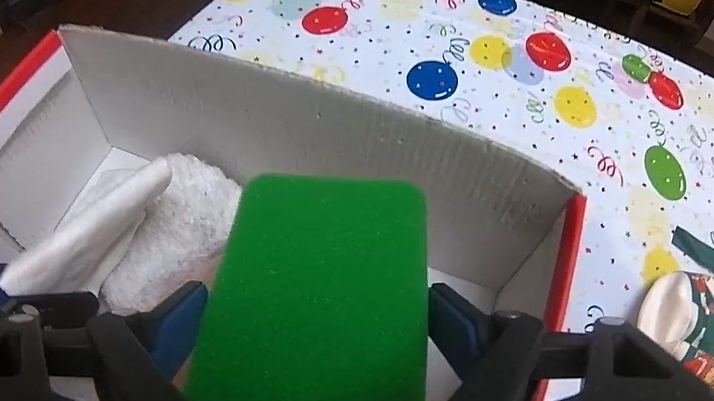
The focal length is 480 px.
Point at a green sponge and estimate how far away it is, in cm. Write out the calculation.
Pixel: (316, 313)
Opposite edges: (209, 299), (427, 309)
Size in the image = √((427 − 209)² + (309 − 299)²) = 218 px
Physical size ≈ 6.3 cm
Distance = focal length × physical size ÷ size in the image = 480 × 6.3 ÷ 218 = 13.9 cm
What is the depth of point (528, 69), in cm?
35.1
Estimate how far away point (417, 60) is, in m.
0.354
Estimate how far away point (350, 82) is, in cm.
34.1
